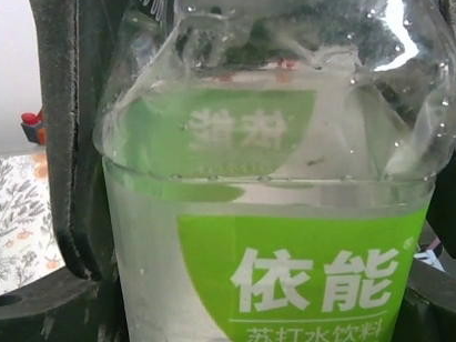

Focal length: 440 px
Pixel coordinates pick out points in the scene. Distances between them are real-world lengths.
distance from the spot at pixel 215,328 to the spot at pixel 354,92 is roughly 4 centimetres
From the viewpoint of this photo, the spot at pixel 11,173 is 66 centimetres away.
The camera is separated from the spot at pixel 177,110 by 6 centimetres.
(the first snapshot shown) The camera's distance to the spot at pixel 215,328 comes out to 7 centimetres.
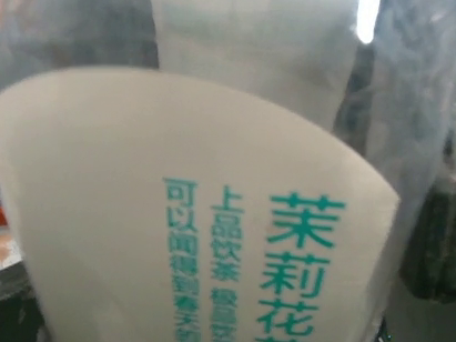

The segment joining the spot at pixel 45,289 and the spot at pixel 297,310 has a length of 4 centimetres.
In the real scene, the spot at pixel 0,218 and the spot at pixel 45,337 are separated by 71 centimetres, point to point.
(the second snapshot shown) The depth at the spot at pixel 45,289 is 8 centimetres.
